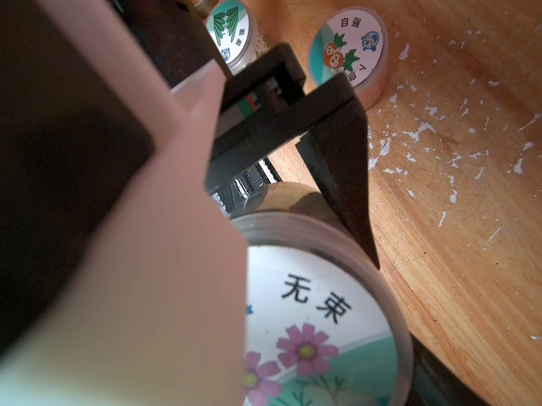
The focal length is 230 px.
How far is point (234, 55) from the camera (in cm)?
30.1
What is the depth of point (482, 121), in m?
0.259
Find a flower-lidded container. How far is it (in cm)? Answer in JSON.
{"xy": [241, 41], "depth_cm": 29.5}
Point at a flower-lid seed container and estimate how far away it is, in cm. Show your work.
Location: (348, 49)
Opposite edges: (315, 35), (387, 68)
Size in pixels = √((387 − 315)² + (68 − 35)²) = 79 px
Physical size ≈ 8.4 cm
Distance from the camera = focal length × physical size / size in pixels = 230 × 8.4 / 79 = 24.5 cm
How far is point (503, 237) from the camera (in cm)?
25.7
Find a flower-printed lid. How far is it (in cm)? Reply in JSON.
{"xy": [228, 21], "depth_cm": 30.2}
